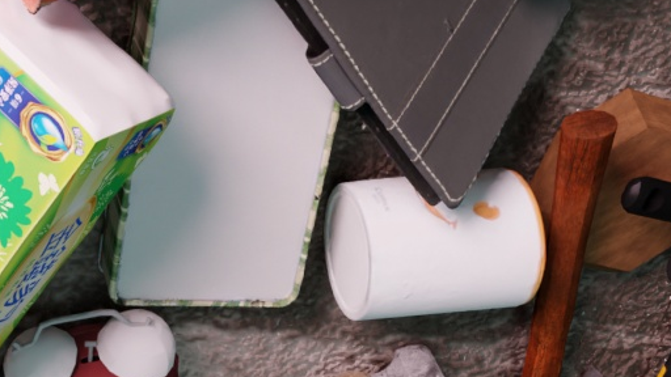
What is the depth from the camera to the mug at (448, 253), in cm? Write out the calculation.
Edges: (324, 251), (544, 231)
Real size parallel to the image plane ~ 12.9 cm
Apparent size = sqrt((544 - 324)**2 + (251 - 231)**2) = 221 px
Focal length ~ 1200 px
Depth = focal length * real size / apparent size = 1200 * 12.9 / 221 = 70.0 cm
